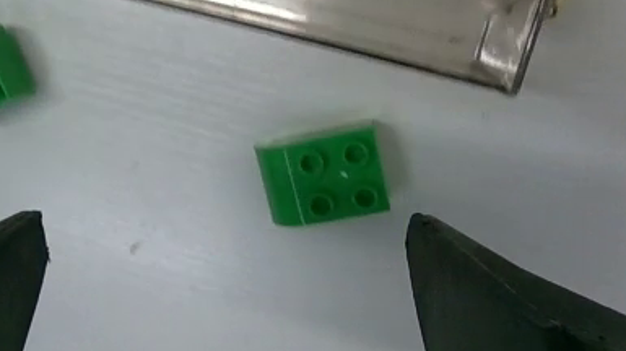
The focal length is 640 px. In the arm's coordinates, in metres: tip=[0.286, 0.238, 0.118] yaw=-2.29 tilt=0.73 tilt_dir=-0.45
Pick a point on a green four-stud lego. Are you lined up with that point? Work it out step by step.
Green four-stud lego: pixel (324, 174)
Going straight down, the gripper lands at: (289, 160)
Gap right in the picture ≈ 0.012 m
Gap up in the picture ≈ -0.005 m
Picture right, in the arm's axes = (cos(yaw), sin(yaw)) = (cos(-2.29), sin(-2.29)) = (-0.659, -0.752)
Picture up, in the arm's axes = (-sin(yaw), cos(yaw)) = (0.752, -0.659)
Move = gap right × picture right + gap up × picture up = 0.012 × (-0.659, -0.752) + (-0.005) × (0.752, -0.659) = (-0.012, -0.006) m
Goal = tip + move = (0.286, 0.238) + (-0.012, -0.006) = (0.274, 0.232) m
Distance to move = √((-0.012)² + (-0.006)²) = 0.013 m
Lined up (within 0.02 m)? 0.013 < 0.02, so yes
